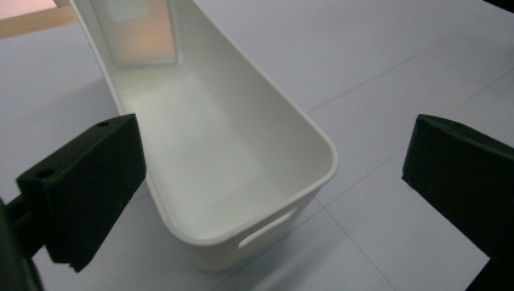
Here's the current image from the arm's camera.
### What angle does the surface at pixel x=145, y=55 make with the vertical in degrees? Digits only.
3

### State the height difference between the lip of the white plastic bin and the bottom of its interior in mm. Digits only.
94

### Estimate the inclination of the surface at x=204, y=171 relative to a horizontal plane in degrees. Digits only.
0

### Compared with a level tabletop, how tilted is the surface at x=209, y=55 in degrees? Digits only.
88

